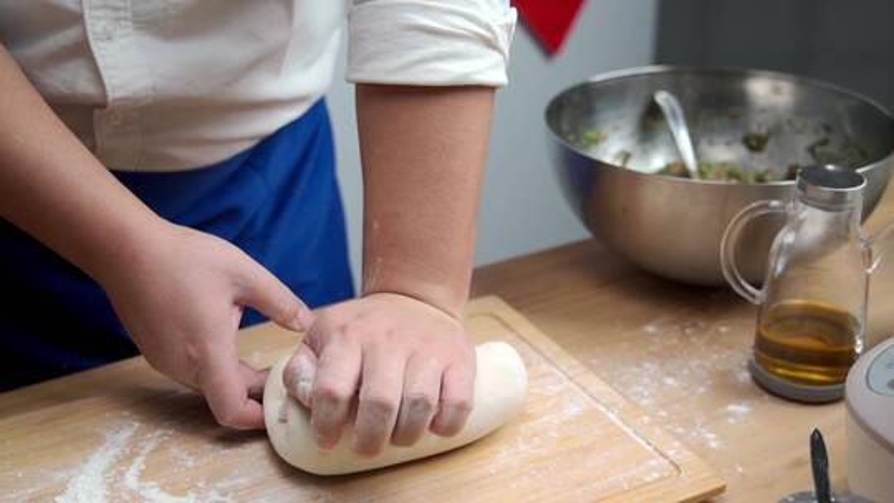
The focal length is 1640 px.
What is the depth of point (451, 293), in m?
1.324
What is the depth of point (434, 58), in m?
1.304
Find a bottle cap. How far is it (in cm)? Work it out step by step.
Location: (830, 187)
Edges: (798, 184), (861, 189)
Size in the image = √((861 - 798)² + (189 - 184)²) = 63 px
Physical size ≈ 5.1 cm
Depth = focal length × physical size / size in the image = 1640 × 5.1 / 63 = 132.8 cm
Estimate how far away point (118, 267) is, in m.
1.276
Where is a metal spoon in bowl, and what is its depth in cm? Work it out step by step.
Location: (677, 129)
Edges: (663, 91), (697, 177)
Size in the image = √((697 - 663)² + (177 - 91)²) = 92 px
Physical size ≈ 9.6 cm
Depth = focal length × physical size / size in the image = 1640 × 9.6 / 92 = 171.1 cm
